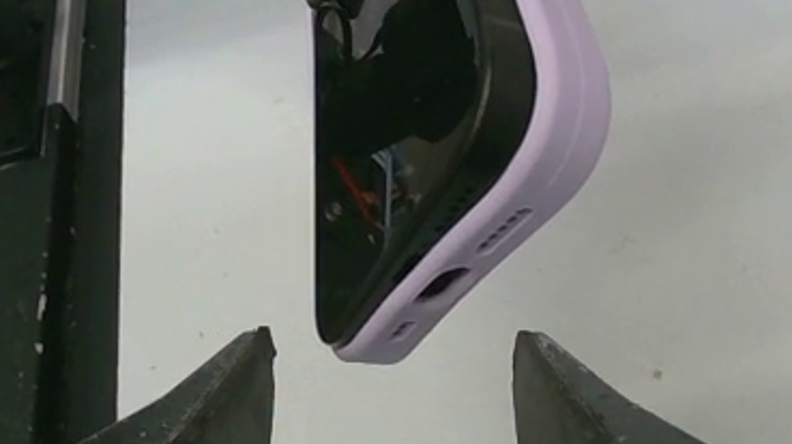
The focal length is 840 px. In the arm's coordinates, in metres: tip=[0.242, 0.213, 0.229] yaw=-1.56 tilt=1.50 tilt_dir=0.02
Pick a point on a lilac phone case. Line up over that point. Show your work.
Lilac phone case: pixel (552, 164)
Going straight down, the gripper lands at: (391, 348)
Error right in the image ~ 0.028 m
Error up in the image ~ 0.001 m
Image right, in the arm's axes = (cos(yaw), sin(yaw)) = (cos(-1.56), sin(-1.56)) = (0.011, -1.000)
Image up, in the arm's axes = (-sin(yaw), cos(yaw)) = (1.000, 0.011)
Move = error right * image right + error up * image up = 0.028 * (0.011, -1.000) + 0.001 * (1.000, 0.011) = (0.001, -0.028) m
Goal = tip + move = (0.242, 0.213) + (0.001, -0.028) = (0.243, 0.185) m
Distance to move = sqrt(0.001**2 + (-0.028)**2) = 0.028 m
Lined up to begin with (within 0.02 m)? 0.028 >= 0.02, so no
